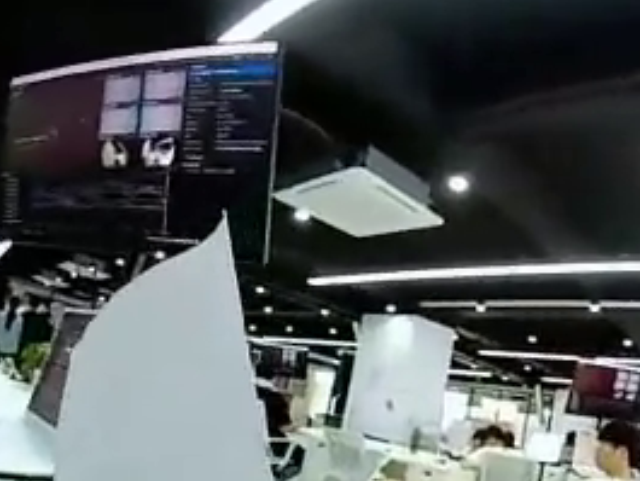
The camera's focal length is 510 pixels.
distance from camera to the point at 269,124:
77 centimeters
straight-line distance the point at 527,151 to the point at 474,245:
161 centimeters
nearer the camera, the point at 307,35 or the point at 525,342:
the point at 307,35
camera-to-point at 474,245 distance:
462 centimeters
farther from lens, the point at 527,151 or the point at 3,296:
the point at 3,296
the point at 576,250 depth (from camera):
419 centimeters
